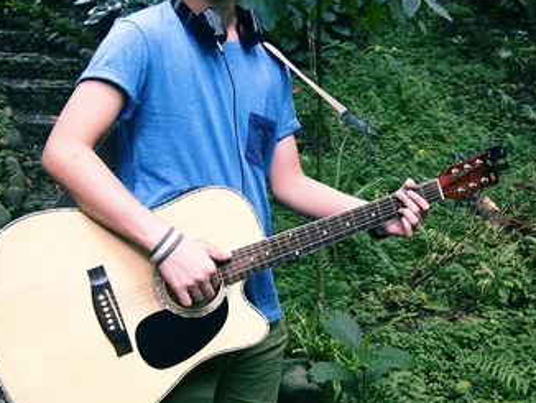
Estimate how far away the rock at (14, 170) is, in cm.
670.5
